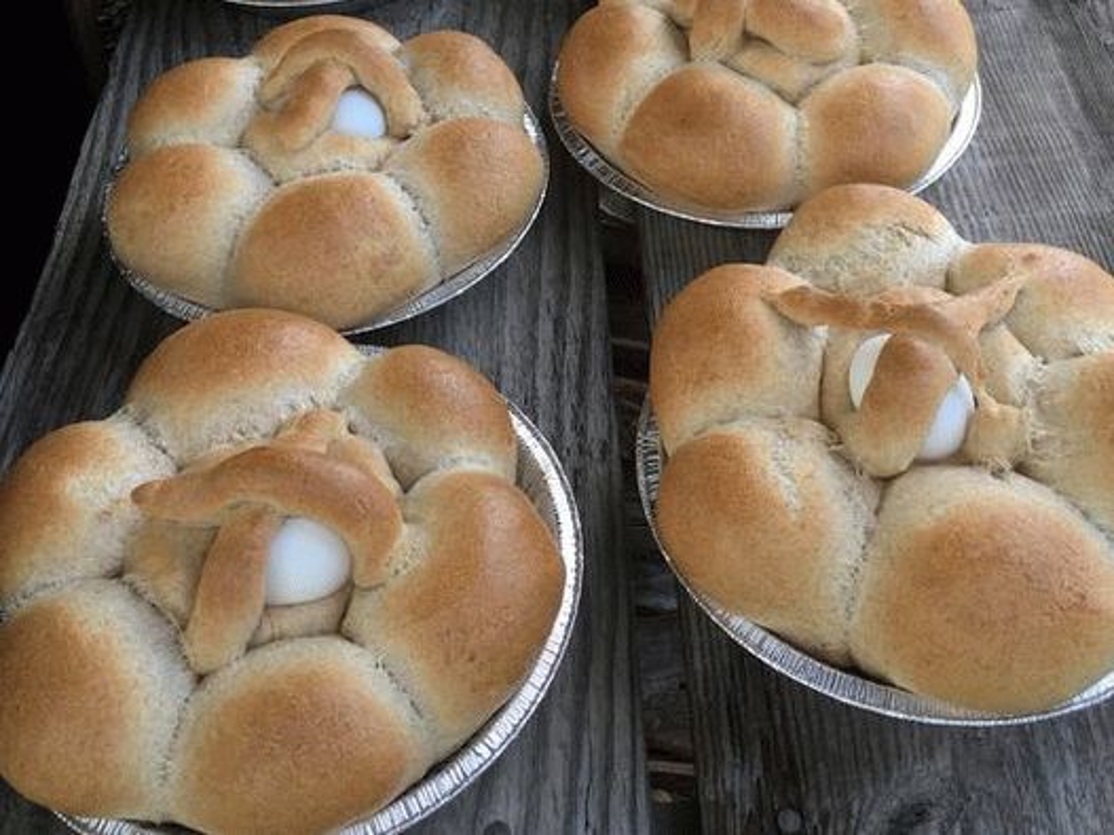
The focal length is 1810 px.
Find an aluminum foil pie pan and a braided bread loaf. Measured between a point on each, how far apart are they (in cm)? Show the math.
Aluminum foil pie pan: pixel (402, 309), depth ≈ 89.3 cm
Braided bread loaf: pixel (326, 172), depth ≈ 89.4 cm
Difference across the image ≈ 7.8 cm
Depth difference = 89.4 - 89.3 = 0.1 cm
Straight-line distance = √(difference across the image² + depth difference²) = √(7.8² + 0.1²) = 7.8 cm
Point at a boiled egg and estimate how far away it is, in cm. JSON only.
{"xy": [945, 413], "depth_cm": 75.5}
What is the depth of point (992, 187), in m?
0.987
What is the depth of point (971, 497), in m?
0.736
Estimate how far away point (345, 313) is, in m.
0.873
